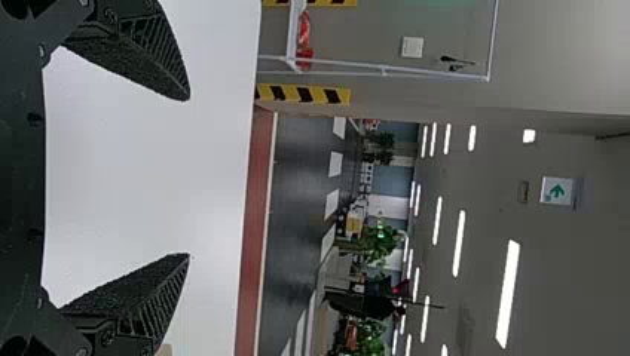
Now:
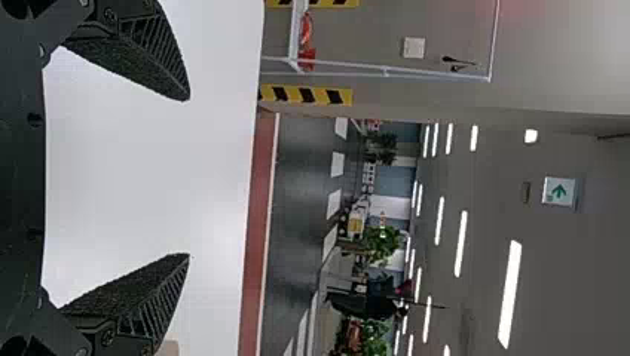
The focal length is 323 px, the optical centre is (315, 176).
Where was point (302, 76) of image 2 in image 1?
[300, 75]
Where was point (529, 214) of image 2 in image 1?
[528, 213]
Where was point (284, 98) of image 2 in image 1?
[282, 97]
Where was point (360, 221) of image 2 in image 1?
[358, 221]
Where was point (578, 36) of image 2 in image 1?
[577, 36]
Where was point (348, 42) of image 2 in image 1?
[346, 41]
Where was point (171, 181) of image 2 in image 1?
[165, 181]
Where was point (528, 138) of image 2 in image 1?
[526, 138]
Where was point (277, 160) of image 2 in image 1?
[274, 160]
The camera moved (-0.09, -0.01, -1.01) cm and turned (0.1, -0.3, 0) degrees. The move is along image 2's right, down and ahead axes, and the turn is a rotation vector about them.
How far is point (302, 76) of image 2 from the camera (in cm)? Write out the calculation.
Match in image 1: (300, 75)
Lens distortion: small
With the camera's turn undone = (300, 75) rotated by (-0.1, 0.3, 0) degrees = (302, 76)
Shift in x = 302 − 302 = 0 px, too small to triangulate
Depth ≈ 213.7 cm
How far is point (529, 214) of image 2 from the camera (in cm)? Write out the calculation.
Match in image 1: (528, 213)
Lens distortion: small
With the camera's turn undone = (528, 213) rotated by (-0.1, 0.3, 0) degrees = (530, 214)
Shift in x = 530 − 529 = 1 px, too small to triangulate
Depth ≈ 356.1 cm
